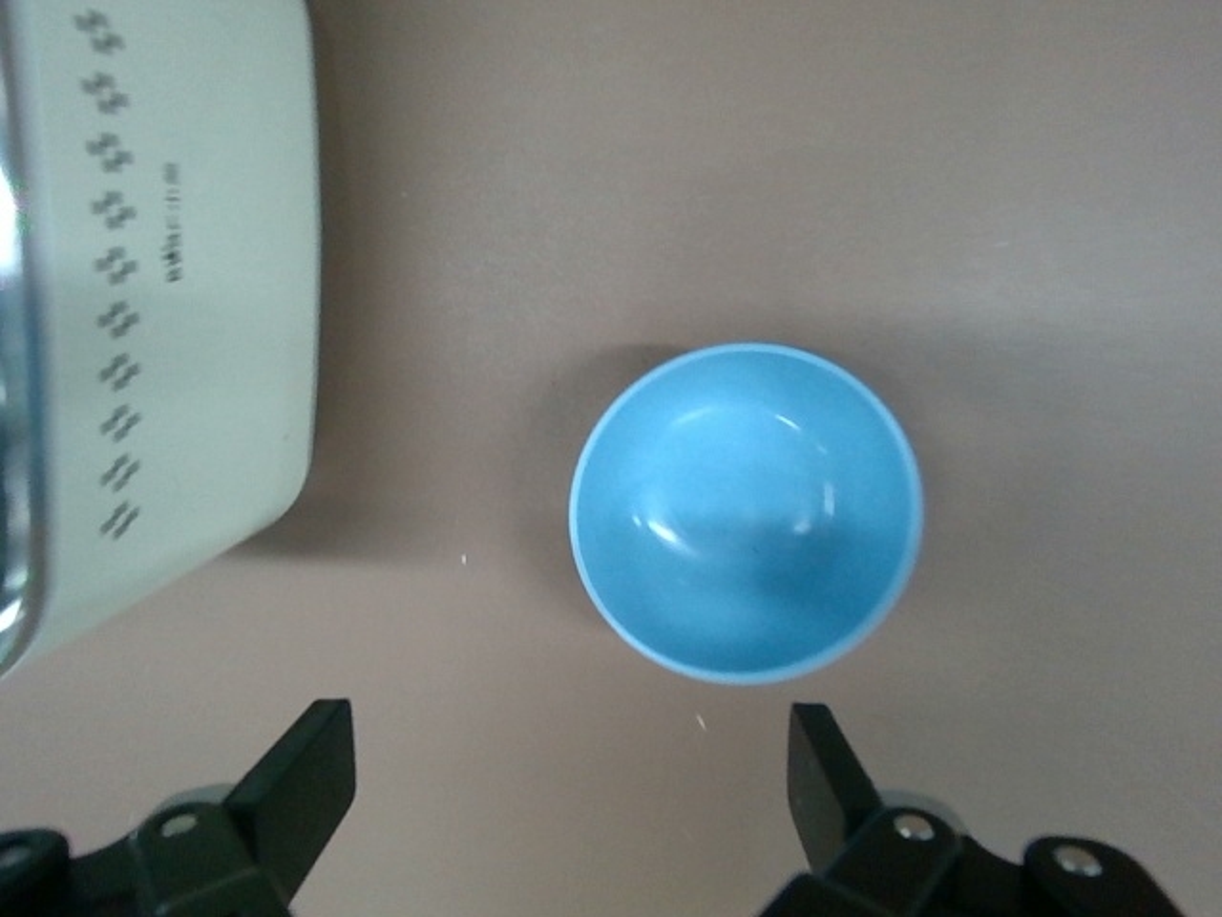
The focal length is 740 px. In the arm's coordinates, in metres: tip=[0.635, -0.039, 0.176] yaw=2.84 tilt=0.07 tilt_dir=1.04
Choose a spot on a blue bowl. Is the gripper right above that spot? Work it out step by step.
Blue bowl: pixel (745, 505)
Going straight down, the gripper lands at: (596, 573)
Error right in the picture ≈ 0.065 m
Error up in the picture ≈ 0.018 m
Picture right, in the arm's axes = (cos(yaw), sin(yaw)) = (cos(2.84), sin(2.84)) = (-0.955, 0.297)
Picture up, in the arm's axes = (-sin(yaw), cos(yaw)) = (-0.297, -0.955)
Move = error right · picture right + error up · picture up = 0.065 · (-0.955, 0.297) + 0.018 · (-0.297, -0.955) = (-0.067, 0.002) m
New position = tip + move = (0.635, -0.039) + (-0.067, 0.002) = (0.568, -0.037) m
Distance to move = √((-0.067)² + 0.002²) = 0.067 m
Lined up (within 0.02 m)? 0.067 ≥ 0.02, so no
